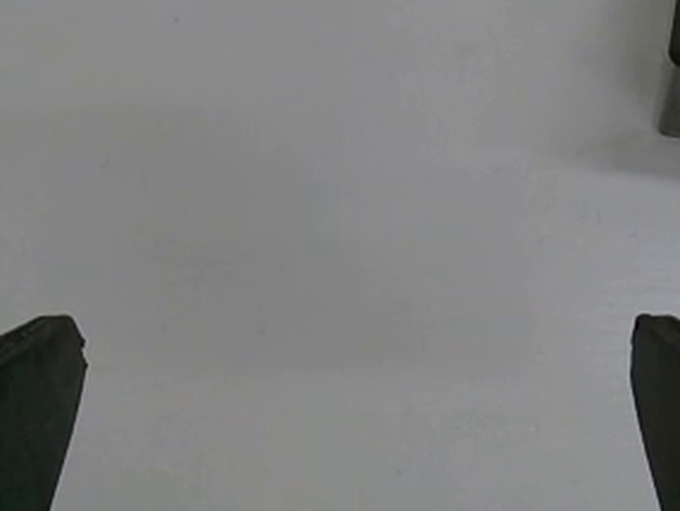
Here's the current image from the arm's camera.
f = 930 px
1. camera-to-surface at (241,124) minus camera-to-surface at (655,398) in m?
0.244 m.
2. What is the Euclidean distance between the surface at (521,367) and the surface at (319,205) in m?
0.100 m.
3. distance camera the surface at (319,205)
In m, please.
0.365 m.
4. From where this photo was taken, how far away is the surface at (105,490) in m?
0.347 m.
